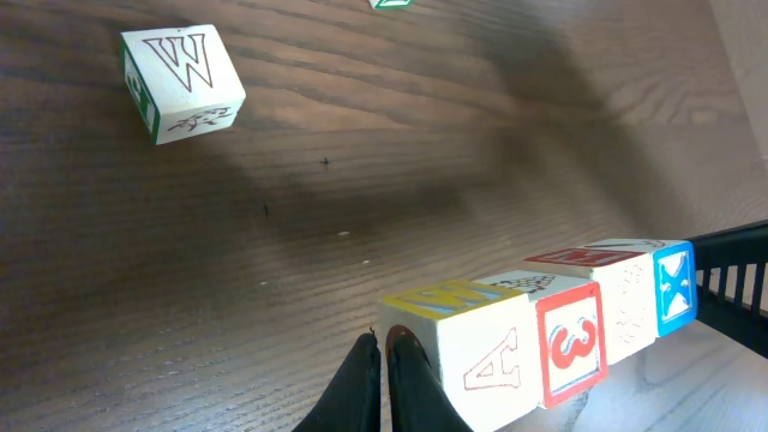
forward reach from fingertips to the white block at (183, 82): 2.6 inches
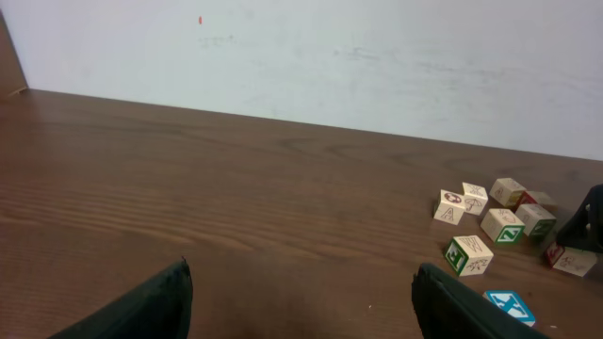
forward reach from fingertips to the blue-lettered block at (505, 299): 4.6 inches
